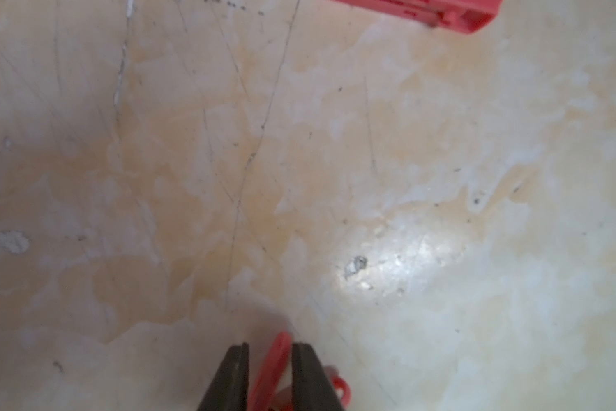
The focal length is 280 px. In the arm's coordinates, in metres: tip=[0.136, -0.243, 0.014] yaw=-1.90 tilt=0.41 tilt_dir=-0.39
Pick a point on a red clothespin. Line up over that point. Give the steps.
Red clothespin: pixel (271, 369)
Spot straight below the gripper: (267, 351)
Offset right in the picture ≈ 0.001 m
Offset up in the picture ≈ -0.006 m
Picture right, in the arm's axes = (cos(yaw), sin(yaw)) = (cos(-1.90), sin(-1.90)) = (-0.323, -0.946)
Picture up, in the arm's axes = (-sin(yaw), cos(yaw)) = (0.946, -0.323)
Move = offset right * picture right + offset up * picture up = 0.001 * (-0.323, -0.946) + (-0.006) * (0.946, -0.323) = (-0.006, 0.001) m
Target = tip + move = (0.136, -0.243) + (-0.006, 0.001) = (0.130, -0.242) m
Length of the move = sqrt((-0.006)^2 + 0.001^2) = 0.006 m
Lined up already (within 0.02 m)? 0.006 < 0.02, so yes
